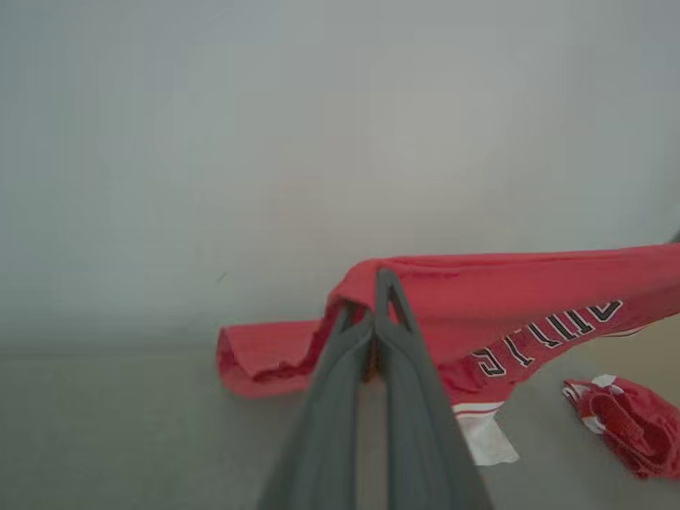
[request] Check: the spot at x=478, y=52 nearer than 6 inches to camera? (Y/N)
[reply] N.
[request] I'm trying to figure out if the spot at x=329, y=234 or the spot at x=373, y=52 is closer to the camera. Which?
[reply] The spot at x=373, y=52.
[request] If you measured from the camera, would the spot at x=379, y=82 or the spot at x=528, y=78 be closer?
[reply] The spot at x=379, y=82.
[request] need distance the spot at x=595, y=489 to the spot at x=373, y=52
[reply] ~22.4 inches.
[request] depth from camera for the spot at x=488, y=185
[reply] ~17.6 inches.
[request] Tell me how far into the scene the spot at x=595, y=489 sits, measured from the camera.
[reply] ~14.9 inches.
